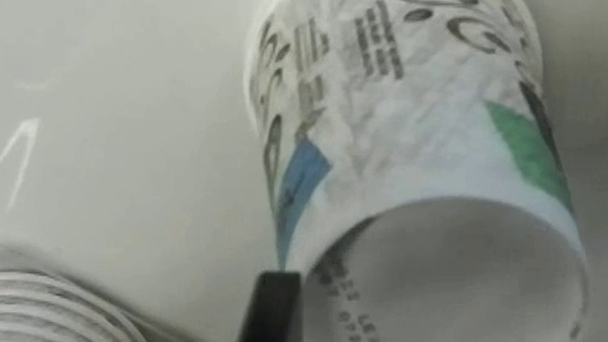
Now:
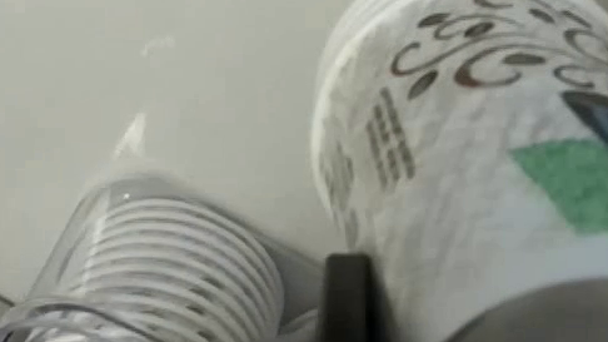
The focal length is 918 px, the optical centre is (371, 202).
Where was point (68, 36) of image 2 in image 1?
out of view
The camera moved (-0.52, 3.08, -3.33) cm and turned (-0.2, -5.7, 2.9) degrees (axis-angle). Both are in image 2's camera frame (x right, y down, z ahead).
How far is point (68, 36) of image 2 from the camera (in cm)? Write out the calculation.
Match in image 1: out of view, so can't triangulate
Depth by eye ≈ 34.2 cm
